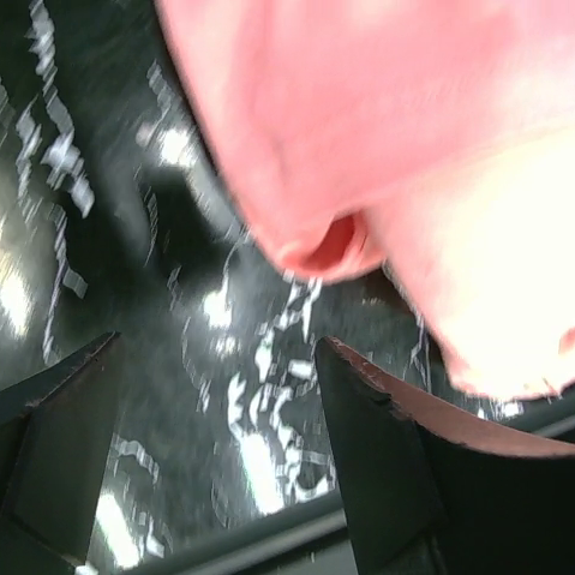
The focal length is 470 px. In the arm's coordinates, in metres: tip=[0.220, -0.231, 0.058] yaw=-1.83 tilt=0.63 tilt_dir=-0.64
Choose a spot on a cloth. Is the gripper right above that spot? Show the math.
Cloth: at (423, 136)
Going straight down, the gripper lands at: (189, 303)
Gap right in the picture ≈ 0.060 m
Gap up in the picture ≈ 0.067 m
Picture right, in the arm's axes = (cos(yaw), sin(yaw)) = (cos(-1.83), sin(-1.83)) = (-0.256, -0.967)
Picture up, in the arm's axes = (-sin(yaw), cos(yaw)) = (0.967, -0.256)
Move = gap right · picture right + gap up · picture up = 0.060 · (-0.256, -0.967) + 0.067 · (0.967, -0.256) = (0.049, -0.075) m
Goal = tip + move = (0.220, -0.231) + (0.049, -0.075) = (0.269, -0.306) m
Length of the move = √(0.049² + (-0.075)²) = 0.090 m
Lined up (within 0.02 m)? 0.090 ≥ 0.02, so no
